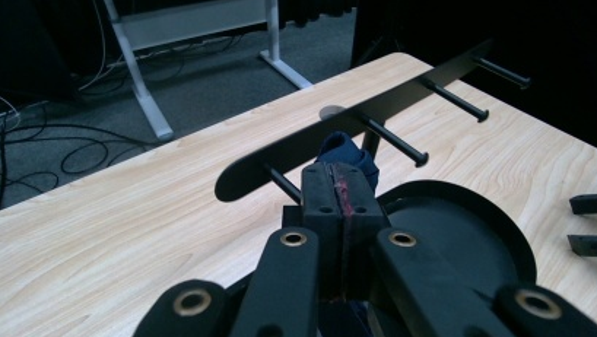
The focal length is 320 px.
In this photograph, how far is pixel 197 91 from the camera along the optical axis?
159.3 centimetres

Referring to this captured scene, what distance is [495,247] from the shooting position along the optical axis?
0.327 m

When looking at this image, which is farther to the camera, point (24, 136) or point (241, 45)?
point (241, 45)

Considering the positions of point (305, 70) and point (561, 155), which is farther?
point (305, 70)

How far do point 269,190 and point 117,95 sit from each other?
1531 millimetres

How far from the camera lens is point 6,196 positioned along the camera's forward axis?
114.5cm

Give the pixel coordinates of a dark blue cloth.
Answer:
[346,152]

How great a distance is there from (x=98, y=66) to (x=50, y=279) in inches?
66.24

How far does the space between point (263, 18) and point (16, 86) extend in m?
1.133

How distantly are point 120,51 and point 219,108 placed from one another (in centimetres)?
66.6

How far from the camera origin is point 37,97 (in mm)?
1331

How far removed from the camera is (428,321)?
0.049 m

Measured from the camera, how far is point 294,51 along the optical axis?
191.5 cm

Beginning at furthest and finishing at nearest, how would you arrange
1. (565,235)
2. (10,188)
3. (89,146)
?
(89,146) → (10,188) → (565,235)

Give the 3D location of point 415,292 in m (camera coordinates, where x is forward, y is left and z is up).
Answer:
(0.055, -0.020, -0.022)

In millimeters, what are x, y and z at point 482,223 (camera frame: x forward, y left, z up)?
(346, -202, -61)

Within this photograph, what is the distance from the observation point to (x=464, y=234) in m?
0.338

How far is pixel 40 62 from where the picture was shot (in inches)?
46.96
